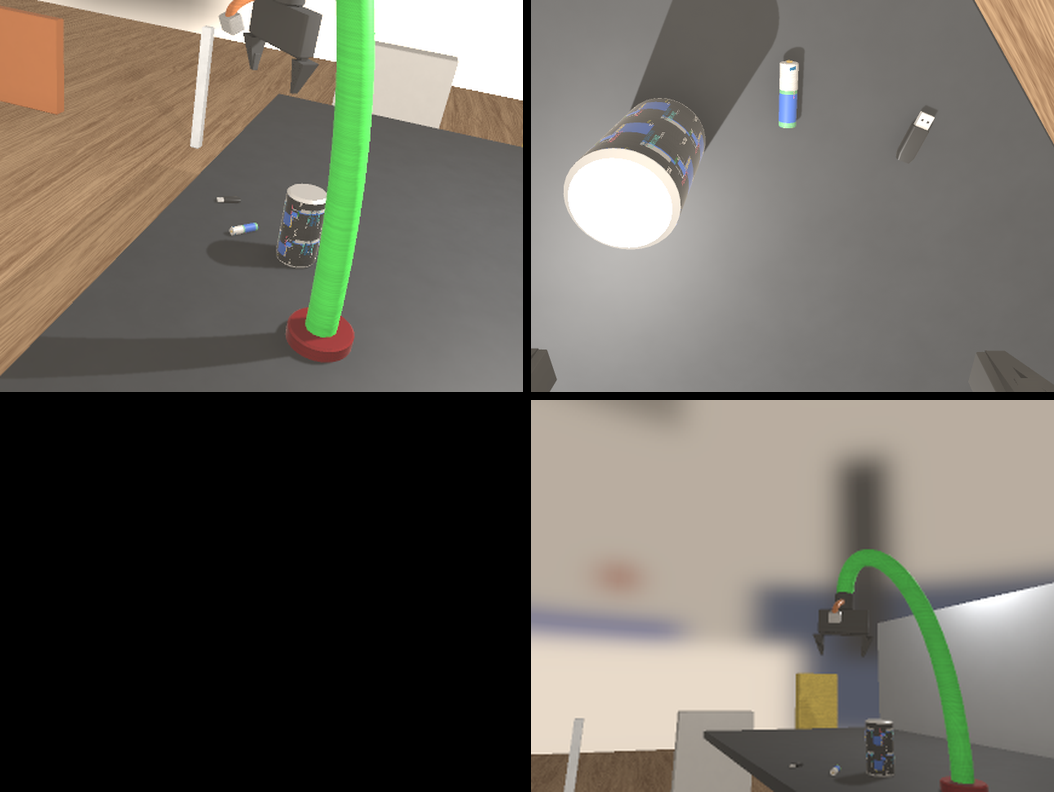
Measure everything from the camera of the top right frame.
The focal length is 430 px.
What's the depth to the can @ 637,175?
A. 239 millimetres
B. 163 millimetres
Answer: A
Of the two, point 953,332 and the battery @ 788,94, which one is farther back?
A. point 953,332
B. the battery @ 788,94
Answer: A
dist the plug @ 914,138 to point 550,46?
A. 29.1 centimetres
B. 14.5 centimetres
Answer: A
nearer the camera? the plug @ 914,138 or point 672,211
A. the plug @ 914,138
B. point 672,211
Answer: B
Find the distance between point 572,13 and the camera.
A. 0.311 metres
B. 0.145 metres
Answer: A
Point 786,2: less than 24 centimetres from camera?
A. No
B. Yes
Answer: A
